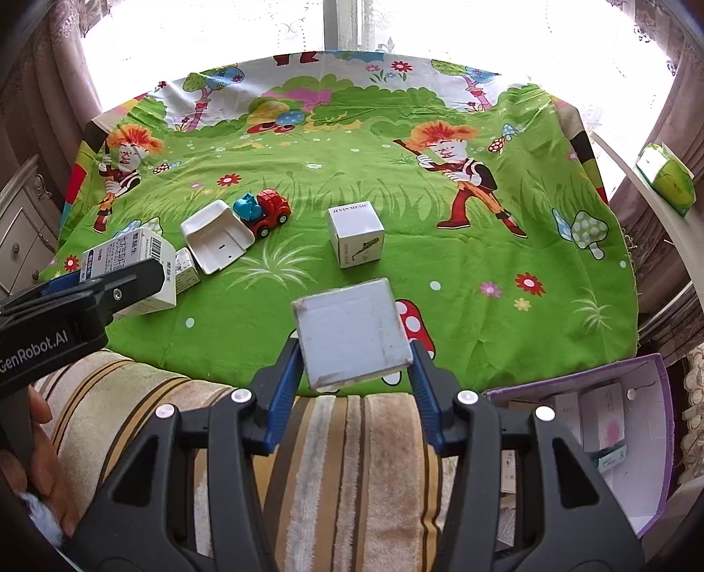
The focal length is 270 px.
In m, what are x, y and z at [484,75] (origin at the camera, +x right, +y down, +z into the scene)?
(0.292, -0.451, 0.441)

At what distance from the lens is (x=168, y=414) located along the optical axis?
61 millimetres

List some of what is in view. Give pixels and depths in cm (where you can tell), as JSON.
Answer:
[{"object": "plain white box", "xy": [352, 331], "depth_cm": 11.1}, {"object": "tablecloth", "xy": [462, 286], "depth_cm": 23.8}, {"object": "striped cushion", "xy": [352, 440], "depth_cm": 12.0}, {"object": "white plastic tray", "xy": [218, 240], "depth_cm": 27.3}, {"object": "white cube box", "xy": [356, 235], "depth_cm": 22.1}, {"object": "purple-rimmed storage box", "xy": [660, 440]}]

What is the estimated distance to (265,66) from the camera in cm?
45.3

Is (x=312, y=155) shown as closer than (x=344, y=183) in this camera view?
No

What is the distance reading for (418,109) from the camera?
43.1 centimetres

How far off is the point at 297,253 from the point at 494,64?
0.622m

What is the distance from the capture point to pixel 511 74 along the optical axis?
418 millimetres

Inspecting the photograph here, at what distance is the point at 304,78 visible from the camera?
1.506 feet

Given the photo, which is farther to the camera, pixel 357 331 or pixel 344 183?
pixel 344 183

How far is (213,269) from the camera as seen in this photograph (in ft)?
0.802

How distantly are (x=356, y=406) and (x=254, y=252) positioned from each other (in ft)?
0.605

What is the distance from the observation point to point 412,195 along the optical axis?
1.043 ft

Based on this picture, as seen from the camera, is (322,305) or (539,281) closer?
(322,305)

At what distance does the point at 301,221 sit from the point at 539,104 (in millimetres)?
424

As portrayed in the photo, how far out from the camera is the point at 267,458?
104 mm

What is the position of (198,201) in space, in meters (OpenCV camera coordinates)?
(-0.218, -0.100, 0.320)

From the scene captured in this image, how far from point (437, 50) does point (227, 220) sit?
57.3cm
